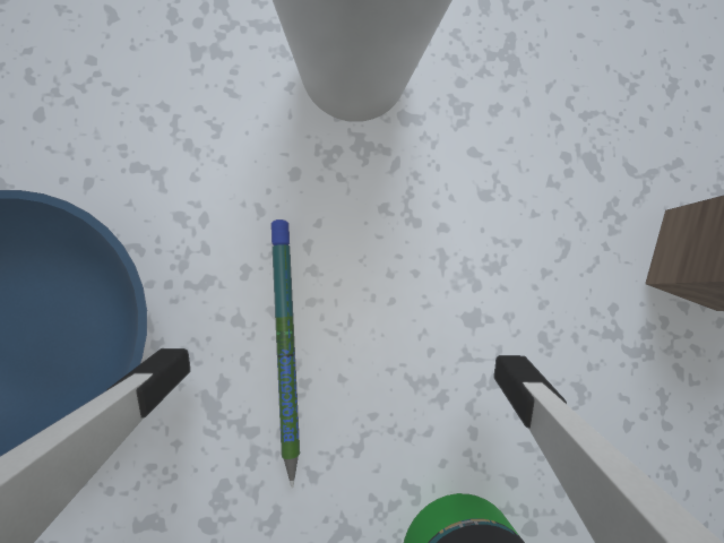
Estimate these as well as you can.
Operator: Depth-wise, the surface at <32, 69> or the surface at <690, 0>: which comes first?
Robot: the surface at <32, 69>
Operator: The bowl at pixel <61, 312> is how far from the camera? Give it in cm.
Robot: 12.2 cm
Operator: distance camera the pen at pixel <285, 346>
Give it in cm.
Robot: 12.4 cm
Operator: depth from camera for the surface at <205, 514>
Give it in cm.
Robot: 12.4 cm
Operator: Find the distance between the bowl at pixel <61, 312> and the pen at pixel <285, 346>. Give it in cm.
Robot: 8.5 cm
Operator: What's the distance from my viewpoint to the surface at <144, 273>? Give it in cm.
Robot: 12.9 cm
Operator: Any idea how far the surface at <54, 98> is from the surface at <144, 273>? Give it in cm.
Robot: 8.0 cm
